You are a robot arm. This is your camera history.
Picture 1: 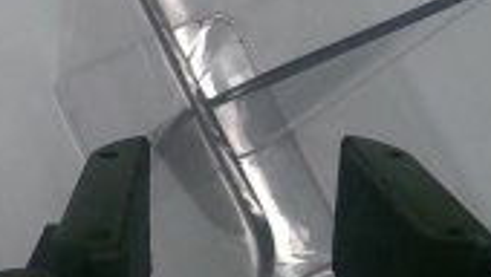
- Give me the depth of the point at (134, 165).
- about 8.7 cm
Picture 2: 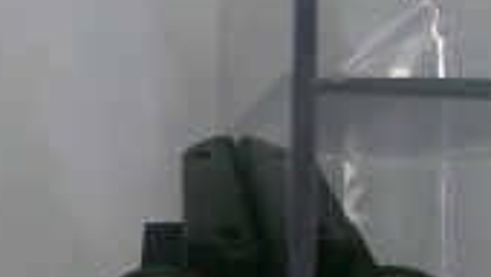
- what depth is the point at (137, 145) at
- about 16.8 cm
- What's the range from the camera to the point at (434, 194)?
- about 19.1 cm
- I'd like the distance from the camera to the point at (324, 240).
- about 7.6 cm
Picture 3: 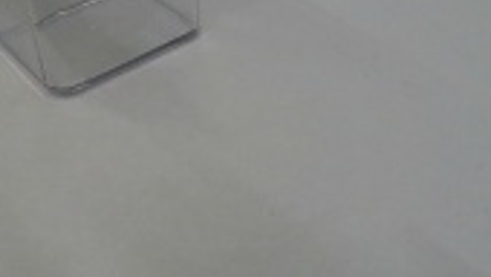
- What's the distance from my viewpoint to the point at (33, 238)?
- about 15.3 cm
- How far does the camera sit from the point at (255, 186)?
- about 17.0 cm
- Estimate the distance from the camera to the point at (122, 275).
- about 14.7 cm
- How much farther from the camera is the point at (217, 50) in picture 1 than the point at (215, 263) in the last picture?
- 4.1 cm
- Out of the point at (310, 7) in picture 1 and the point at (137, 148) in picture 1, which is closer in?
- the point at (137, 148) in picture 1
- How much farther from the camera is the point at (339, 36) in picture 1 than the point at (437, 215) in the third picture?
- 4.1 cm
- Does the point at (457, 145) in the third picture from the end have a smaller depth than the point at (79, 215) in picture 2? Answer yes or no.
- no
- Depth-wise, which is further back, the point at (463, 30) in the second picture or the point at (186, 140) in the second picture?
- the point at (463, 30) in the second picture
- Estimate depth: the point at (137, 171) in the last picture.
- about 17.2 cm
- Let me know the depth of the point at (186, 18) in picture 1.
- about 19.2 cm
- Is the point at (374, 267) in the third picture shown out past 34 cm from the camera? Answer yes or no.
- no
